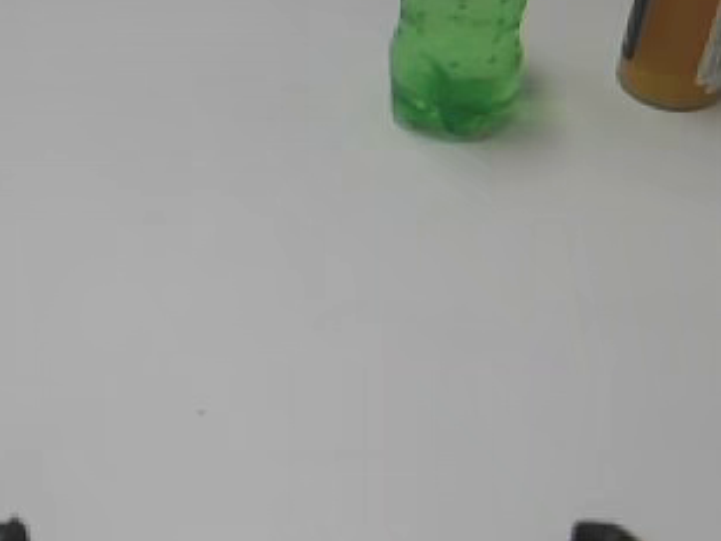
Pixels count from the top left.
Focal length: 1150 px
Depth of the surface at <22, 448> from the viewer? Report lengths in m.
0.416
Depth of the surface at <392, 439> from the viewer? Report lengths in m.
0.426
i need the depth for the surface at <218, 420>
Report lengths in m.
0.429
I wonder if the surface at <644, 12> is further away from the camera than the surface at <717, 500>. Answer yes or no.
yes
